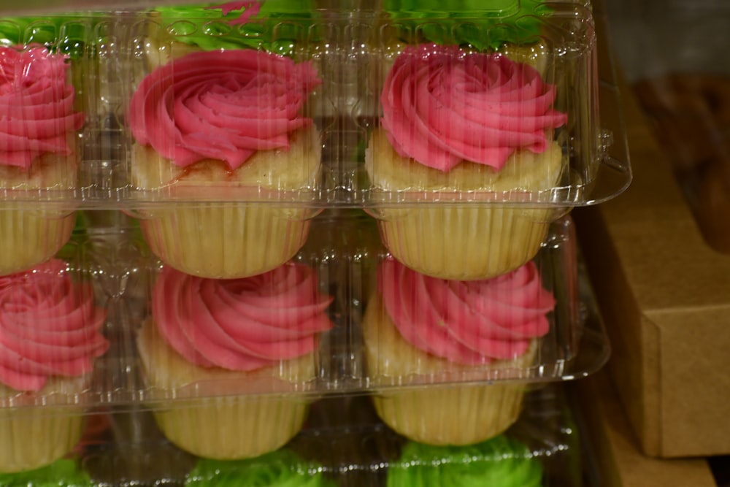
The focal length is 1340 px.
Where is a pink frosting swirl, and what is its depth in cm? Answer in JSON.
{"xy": [221, 105], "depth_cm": 46.7}
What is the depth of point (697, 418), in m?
0.541
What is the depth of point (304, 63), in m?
0.484
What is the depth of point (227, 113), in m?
0.466
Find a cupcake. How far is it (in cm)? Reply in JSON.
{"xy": [225, 161], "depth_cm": 46.6}
